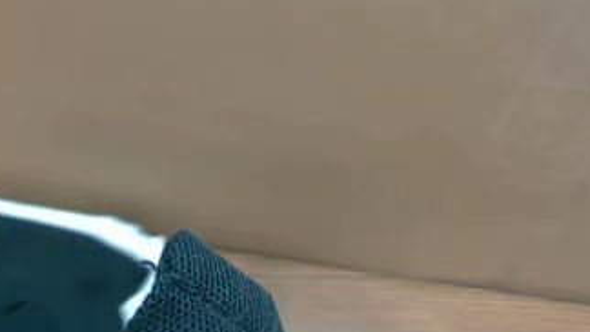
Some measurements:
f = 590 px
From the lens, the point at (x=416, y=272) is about 32 in away.
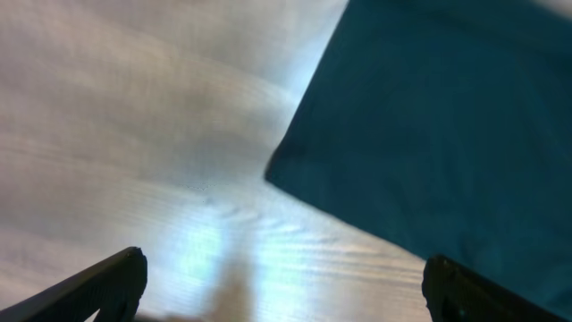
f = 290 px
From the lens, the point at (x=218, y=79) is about 14 in away.
